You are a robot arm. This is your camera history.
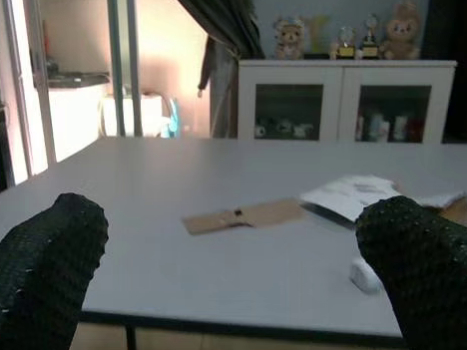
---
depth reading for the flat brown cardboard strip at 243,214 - 54.8 centimetres
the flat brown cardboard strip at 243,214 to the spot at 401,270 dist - 46.1 centimetres
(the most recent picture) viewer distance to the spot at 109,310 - 35.9 centimetres
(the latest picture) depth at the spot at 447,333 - 7.5 centimetres
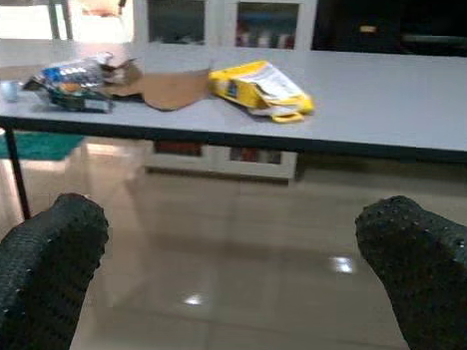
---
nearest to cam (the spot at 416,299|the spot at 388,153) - The spot at 416,299
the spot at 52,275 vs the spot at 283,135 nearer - The spot at 52,275
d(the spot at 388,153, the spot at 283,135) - 12.7 centimetres
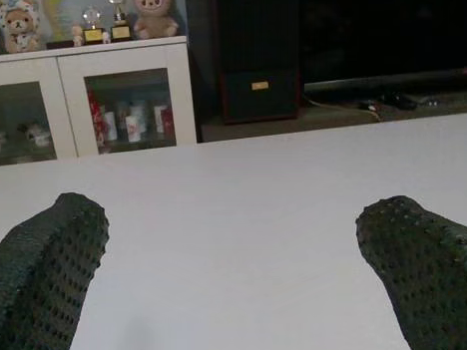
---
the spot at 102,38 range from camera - 123.3 centimetres
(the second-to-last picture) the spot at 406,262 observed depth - 8.9 centimetres
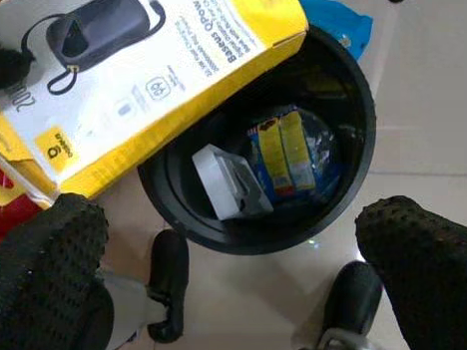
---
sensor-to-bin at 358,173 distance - 40.4 centimetres
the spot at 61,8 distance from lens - 23.7 centimetres
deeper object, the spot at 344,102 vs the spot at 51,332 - The spot at 344,102
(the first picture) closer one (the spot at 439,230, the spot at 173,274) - The spot at 439,230
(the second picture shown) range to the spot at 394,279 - 9.4 centimetres
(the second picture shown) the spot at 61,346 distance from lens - 7.6 centimetres
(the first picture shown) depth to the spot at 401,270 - 8.9 centimetres
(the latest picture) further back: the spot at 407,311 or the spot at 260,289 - The spot at 260,289
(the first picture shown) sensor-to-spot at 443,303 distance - 7.6 centimetres
